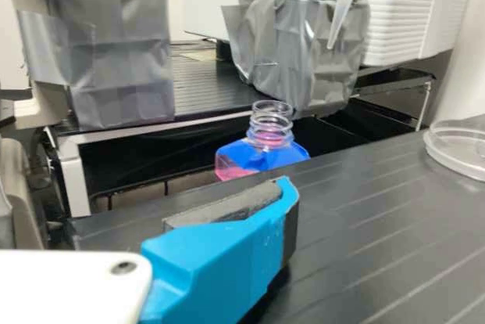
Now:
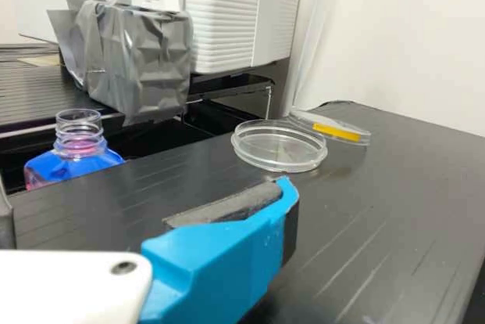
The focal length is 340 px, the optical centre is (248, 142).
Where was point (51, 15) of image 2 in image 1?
[224, 10]
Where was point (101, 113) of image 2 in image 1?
hidden
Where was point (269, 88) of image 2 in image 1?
[428, 83]
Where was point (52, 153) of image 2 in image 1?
[244, 141]
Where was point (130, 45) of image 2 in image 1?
[311, 36]
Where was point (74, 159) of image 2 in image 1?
[264, 149]
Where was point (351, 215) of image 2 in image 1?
out of view
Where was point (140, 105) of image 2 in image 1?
[310, 98]
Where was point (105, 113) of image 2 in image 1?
hidden
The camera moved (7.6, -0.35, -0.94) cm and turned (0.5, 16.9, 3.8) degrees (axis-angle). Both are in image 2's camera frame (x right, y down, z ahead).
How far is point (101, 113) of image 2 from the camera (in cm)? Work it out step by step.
Match in image 1: hidden, so can't triangulate
Depth by eye ≈ 40.0 cm
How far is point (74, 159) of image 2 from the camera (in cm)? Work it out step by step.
Match in image 1: (264, 149)
Lens distortion: small
With the camera's turn undone = (264, 149) rotated by (-0.5, -16.9, -3.8) degrees = (163, 155)
Shift in x = 163 − 74 = 89 px
Pixels from centre = 163 − 248 = -85 px
Depth = (focal length × move right − pixels from centre × move ahead) / shift = (340 × 7.6 − (-85) × (-0.94)) / 89 = (2584 − 79.9) / 89 = 2504.1 / 89 = 28.1 cm
